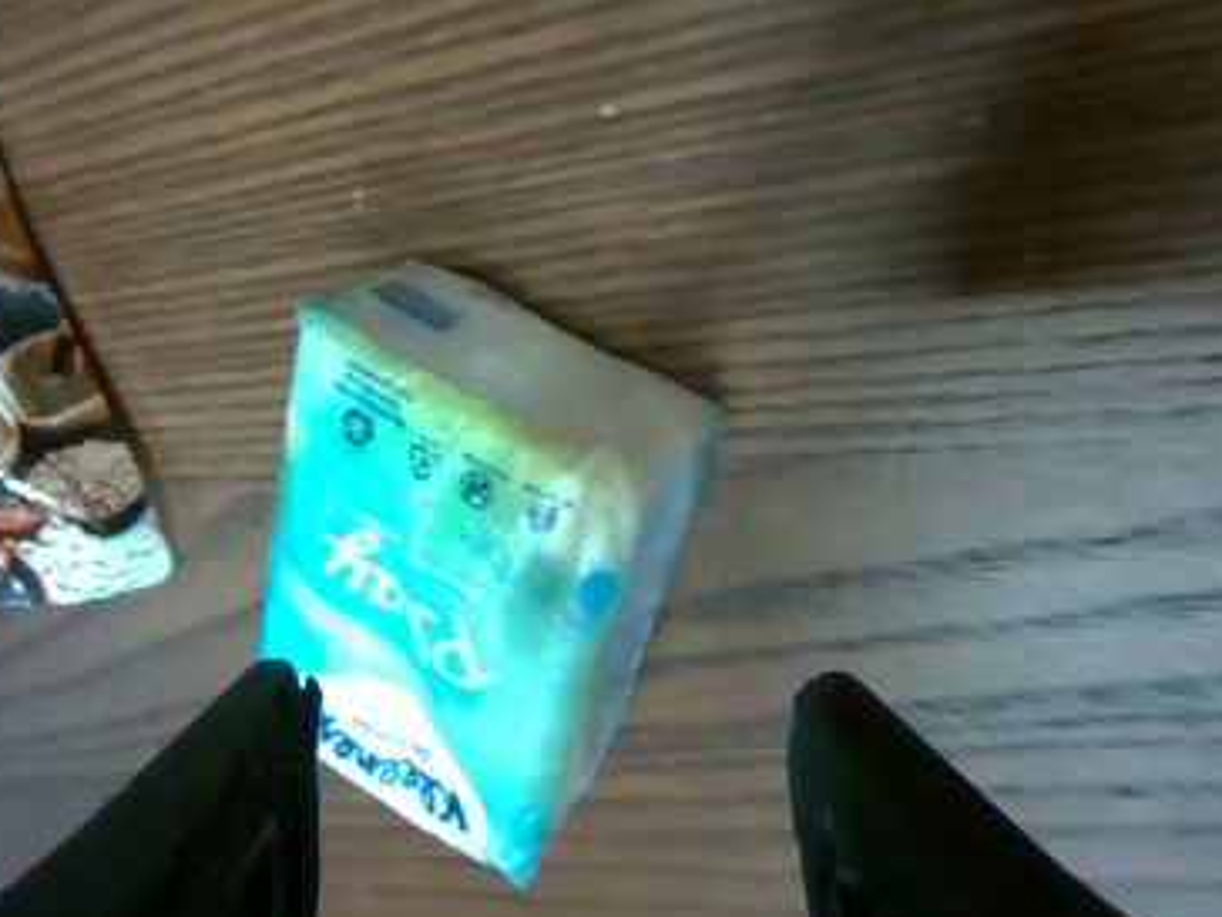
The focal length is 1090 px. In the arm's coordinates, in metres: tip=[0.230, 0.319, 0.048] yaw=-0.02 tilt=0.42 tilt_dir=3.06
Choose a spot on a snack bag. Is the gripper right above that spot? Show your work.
Snack bag: at (495, 468)
Where the gripper would land: (759, 444)
Gap right in the picture ≈ -0.024 m
Gap up in the picture ≈ 0.005 m, ignoring height (the point only appears below the landing spot because of the viewpoint)
Picture right, in the arm's axes = (cos(yaw), sin(yaw)) = (cos(-0.02), sin(-0.02)) = (1.000, -0.020)
Picture up, in the arm's axes = (-sin(yaw), cos(yaw)) = (0.020, 1.000)
Move = gap right × picture right + gap up × picture up = -0.024 × (1.000, -0.020) + 0.005 × (0.020, 1.000) = (-0.024, 0.005) m
Goal = tip + move = (0.230, 0.319) + (-0.024, 0.005) = (0.206, 0.324) m
Distance to move = √((-0.024)² + 0.005²) = 0.025 m
Lined up (within 0.02 m)? 0.025 ≥ 0.02, so no
